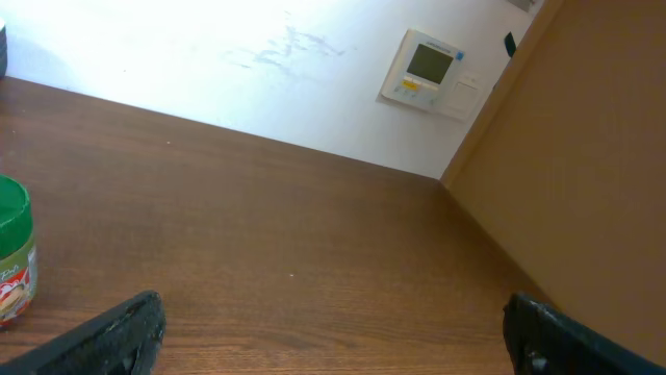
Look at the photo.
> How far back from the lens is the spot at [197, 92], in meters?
roughly 0.556 m
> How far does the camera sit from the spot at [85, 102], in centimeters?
roughly 49.2 cm
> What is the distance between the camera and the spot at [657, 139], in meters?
roughly 0.439 m
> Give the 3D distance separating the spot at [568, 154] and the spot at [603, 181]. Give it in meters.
roughly 0.071 m
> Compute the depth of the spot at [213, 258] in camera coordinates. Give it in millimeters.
roughly 333 mm
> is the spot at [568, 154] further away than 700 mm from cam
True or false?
false
